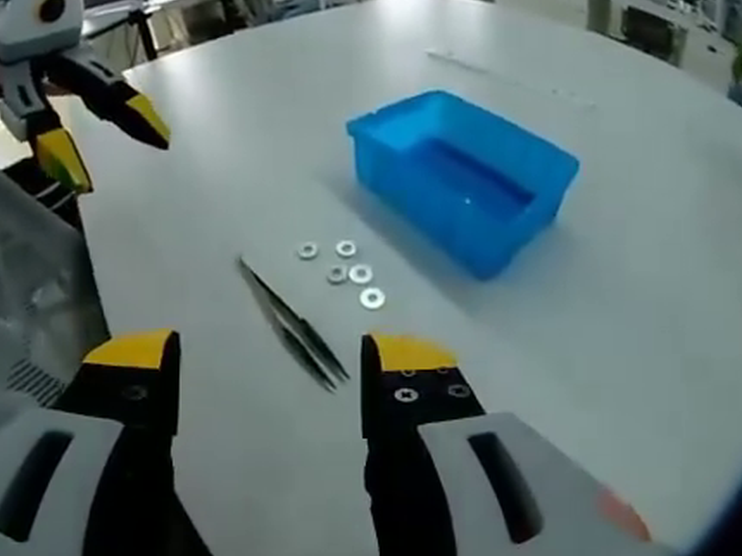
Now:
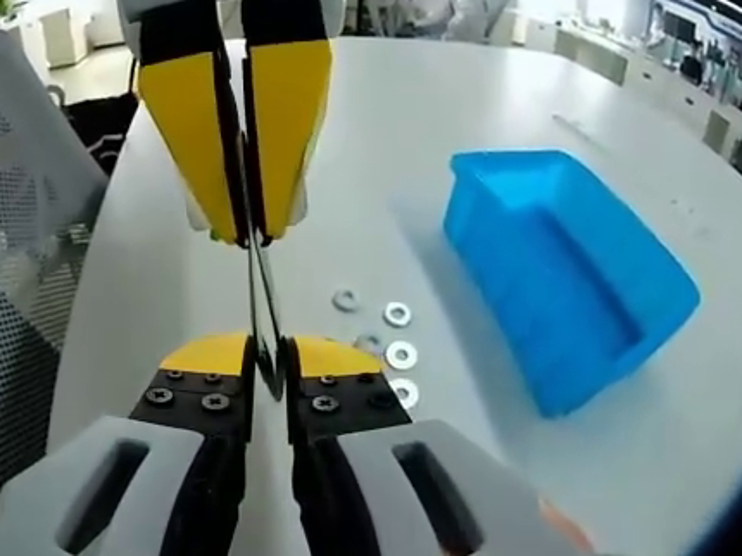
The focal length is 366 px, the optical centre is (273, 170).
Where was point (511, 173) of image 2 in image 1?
[396, 120]
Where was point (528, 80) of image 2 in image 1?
[398, 27]
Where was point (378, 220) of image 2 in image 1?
[306, 188]
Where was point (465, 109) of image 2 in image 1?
[346, 74]
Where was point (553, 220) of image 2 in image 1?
[443, 143]
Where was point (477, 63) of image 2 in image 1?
[348, 24]
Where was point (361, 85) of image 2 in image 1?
[252, 80]
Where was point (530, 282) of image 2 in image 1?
[431, 193]
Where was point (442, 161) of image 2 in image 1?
[339, 126]
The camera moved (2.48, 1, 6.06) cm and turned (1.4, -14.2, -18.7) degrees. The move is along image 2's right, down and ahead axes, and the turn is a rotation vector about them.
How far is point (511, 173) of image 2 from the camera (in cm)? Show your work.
Match in image 1: (396, 120)
Lens distortion: too large to triangulate
Depth by eye: about 21.7 cm
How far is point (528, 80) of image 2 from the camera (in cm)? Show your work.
Match in image 1: (398, 27)
Lens distortion: too large to triangulate
Depth by eye: about 57.3 cm
